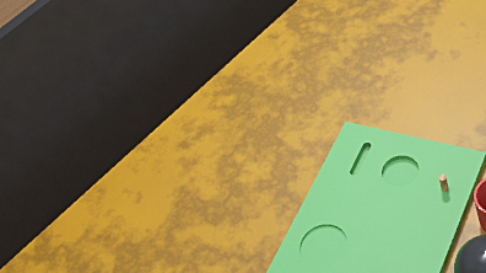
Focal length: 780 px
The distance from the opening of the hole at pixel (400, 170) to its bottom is 0.3 inches.
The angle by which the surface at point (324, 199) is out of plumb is 90°.
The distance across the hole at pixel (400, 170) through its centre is 1.7 inches.
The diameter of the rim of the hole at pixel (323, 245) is 2.1 inches.
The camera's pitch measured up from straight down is 43°.
